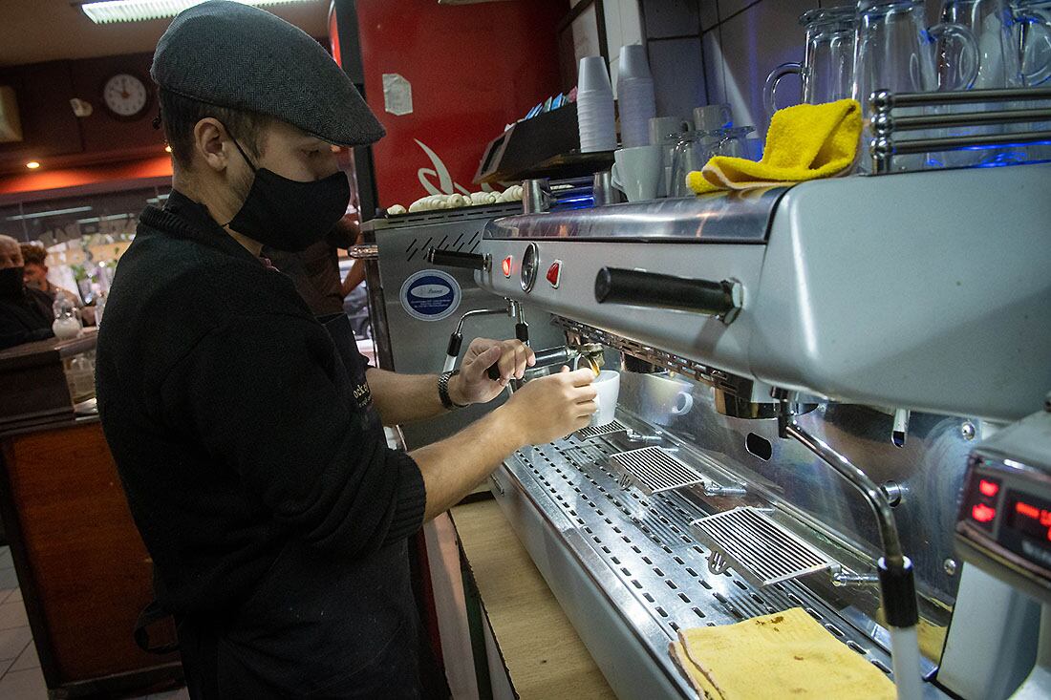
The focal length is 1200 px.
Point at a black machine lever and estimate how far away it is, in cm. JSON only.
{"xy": [669, 292], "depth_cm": 98.2}
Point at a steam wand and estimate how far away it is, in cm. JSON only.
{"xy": [886, 563], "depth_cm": 95.4}
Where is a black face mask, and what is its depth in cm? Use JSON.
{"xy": [290, 208], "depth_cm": 136.2}
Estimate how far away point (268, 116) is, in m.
1.284
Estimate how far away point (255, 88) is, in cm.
125.3
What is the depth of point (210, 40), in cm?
126.0
